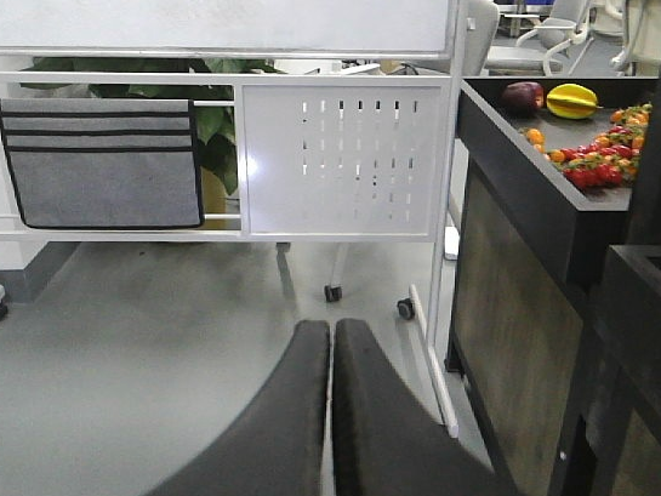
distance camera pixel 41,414 1.44m.
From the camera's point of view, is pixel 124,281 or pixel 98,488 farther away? Pixel 124,281.
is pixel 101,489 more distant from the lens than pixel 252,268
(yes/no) No.
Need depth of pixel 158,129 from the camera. 1.25m.
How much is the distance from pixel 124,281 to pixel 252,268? 0.42m.
